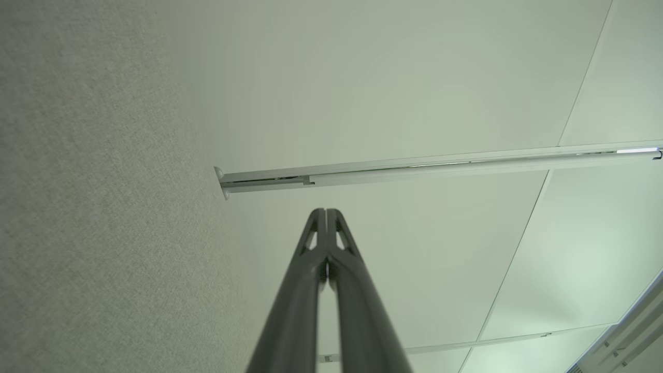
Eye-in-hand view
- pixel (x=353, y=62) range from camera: 0.620 m
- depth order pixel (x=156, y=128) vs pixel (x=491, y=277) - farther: pixel (x=491, y=277)
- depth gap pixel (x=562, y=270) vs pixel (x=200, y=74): 0.492 m
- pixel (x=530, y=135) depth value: 0.750 m
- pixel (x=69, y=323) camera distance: 0.139 m
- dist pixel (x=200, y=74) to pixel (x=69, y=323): 0.623 m
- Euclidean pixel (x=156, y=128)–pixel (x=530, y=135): 0.927 m
